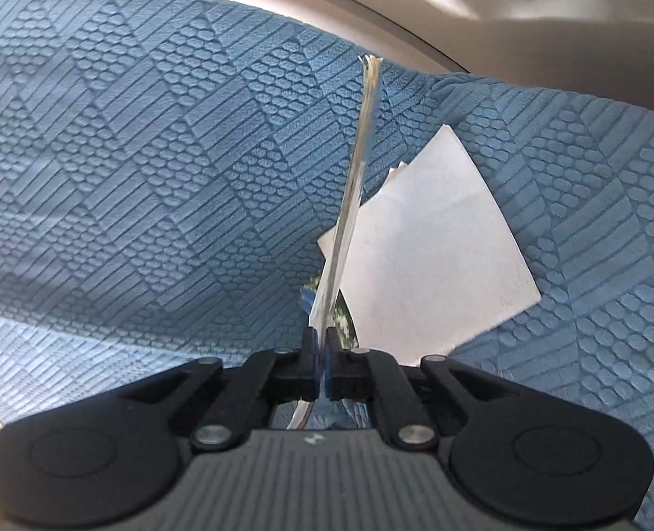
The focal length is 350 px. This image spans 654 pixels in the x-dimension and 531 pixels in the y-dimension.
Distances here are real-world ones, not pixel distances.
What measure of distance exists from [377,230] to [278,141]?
0.13 m

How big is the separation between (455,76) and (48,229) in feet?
1.35

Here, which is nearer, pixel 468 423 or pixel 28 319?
pixel 468 423

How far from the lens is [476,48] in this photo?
1.143ft

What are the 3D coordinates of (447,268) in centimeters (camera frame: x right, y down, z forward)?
(9.7, 0.3, 26.4)

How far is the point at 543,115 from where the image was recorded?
7.63 inches

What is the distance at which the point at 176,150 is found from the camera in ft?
0.86

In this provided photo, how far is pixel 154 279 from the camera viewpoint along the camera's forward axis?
1.010ft

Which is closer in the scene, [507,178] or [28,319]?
[507,178]

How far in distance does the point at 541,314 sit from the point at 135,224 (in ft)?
1.09

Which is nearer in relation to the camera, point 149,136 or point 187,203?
point 149,136

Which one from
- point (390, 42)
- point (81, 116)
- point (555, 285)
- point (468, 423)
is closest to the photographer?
point (468, 423)

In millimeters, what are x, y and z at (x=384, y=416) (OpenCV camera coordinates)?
(12, 30, 63)

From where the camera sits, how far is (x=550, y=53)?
10.50 inches

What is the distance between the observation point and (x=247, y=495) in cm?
4.3

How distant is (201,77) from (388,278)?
24.3cm

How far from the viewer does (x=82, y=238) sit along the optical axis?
0.864ft

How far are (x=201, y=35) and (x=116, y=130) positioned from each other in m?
0.11

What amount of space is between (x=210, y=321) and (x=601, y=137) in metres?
0.38

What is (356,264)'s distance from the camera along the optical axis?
1.163 ft

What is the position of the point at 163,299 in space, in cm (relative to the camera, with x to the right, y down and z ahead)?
(-16.4, 3.5, 32.0)

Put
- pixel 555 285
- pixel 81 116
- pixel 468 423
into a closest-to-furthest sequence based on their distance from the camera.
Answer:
pixel 468 423
pixel 555 285
pixel 81 116

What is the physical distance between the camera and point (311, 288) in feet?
1.31
